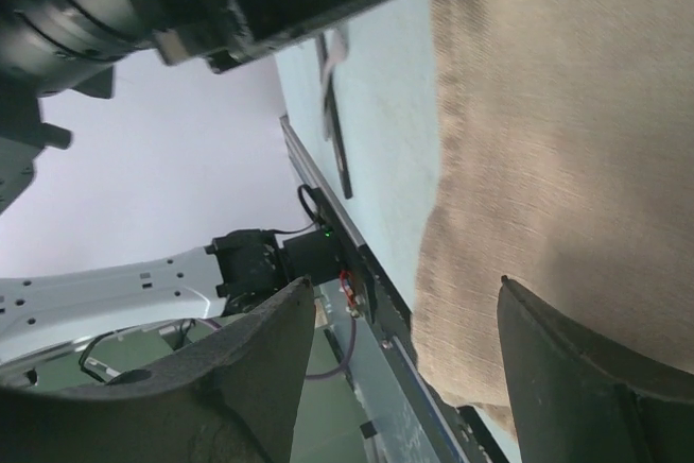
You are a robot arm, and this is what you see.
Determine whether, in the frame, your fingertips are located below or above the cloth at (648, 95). below
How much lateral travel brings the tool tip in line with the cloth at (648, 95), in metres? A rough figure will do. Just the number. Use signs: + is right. 0.06
